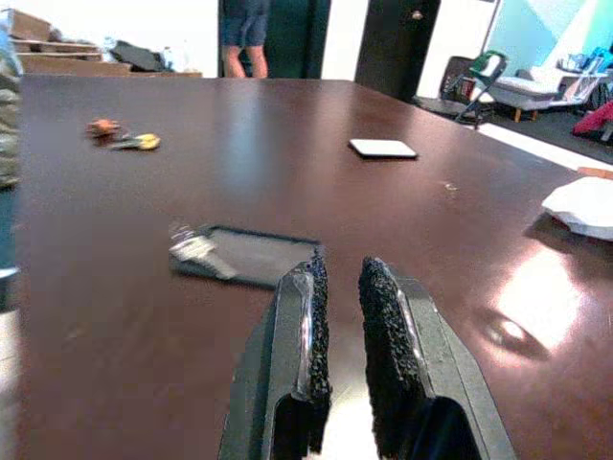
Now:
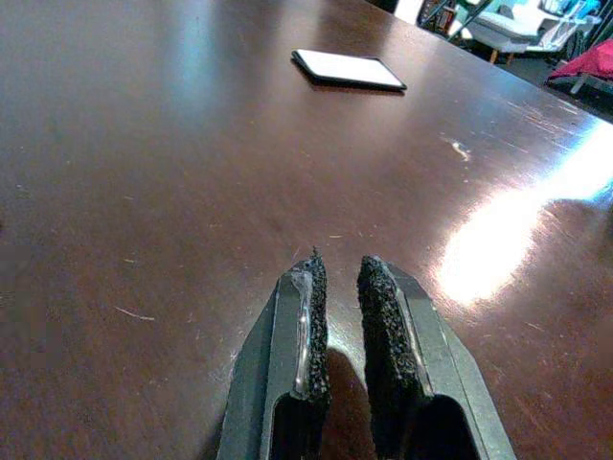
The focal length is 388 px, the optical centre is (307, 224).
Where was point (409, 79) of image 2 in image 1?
[418, 150]
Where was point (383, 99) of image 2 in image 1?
[401, 164]
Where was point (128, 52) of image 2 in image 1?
[261, 151]
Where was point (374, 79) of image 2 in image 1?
[395, 152]
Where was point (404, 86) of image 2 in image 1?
[418, 155]
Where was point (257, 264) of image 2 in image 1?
[343, 235]
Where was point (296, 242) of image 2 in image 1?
[358, 229]
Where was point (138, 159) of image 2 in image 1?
[285, 199]
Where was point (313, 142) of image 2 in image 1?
[362, 189]
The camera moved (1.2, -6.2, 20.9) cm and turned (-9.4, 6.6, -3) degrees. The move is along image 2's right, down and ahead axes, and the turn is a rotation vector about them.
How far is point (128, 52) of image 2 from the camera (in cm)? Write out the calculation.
Match in image 1: (261, 151)
Lens distortion: small
Without the rotation = (261, 151) rotated by (9.4, -6.6, 3) degrees = (217, 76)
Parallax in x = 217 − 128 = 89 px
Pixels from centre = 217 − 307 = -90 px
Depth = (focal length × move right − pixels from centre × move ahead) / parallax = (388 × 1.2 − (-90) × 20.9) / 89 = (465.6 − (-1881)) / 89 = 2346.6 / 89 = 26.4 cm
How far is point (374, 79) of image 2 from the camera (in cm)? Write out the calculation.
Match in image 1: (395, 152)
Lens distortion: small
Without the rotation = (395, 152) rotated by (9.4, -6.6, 3) degrees = (357, 89)
Parallax in x = 357 − 374 = -17 px
Pixels from centre = 357 − 307 = 50 px
Depth = (focal length × move right − pixels from centre × move ahead) / parallax = (388 × 1.2 − 50 × 20.9) / (-17) = (465.6 − 1045) / (-17) = -579.4 / (-17) = 34.1 cm
